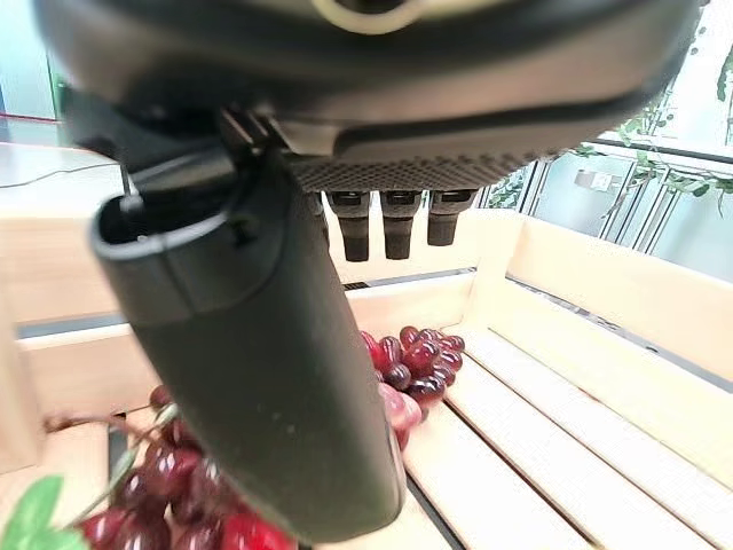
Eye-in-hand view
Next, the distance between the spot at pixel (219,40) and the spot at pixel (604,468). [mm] The distance is about 329 millimeters.
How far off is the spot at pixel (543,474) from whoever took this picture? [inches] 9.4 inches from the camera.
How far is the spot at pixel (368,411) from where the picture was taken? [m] The spot at pixel (368,411) sits about 0.084 meters away.
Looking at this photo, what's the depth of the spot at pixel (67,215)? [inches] The camera is 6.9 inches from the spot at pixel (67,215).
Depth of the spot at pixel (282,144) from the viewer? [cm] Somewhere near 5.7 centimeters.
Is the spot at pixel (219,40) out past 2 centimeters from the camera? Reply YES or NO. YES
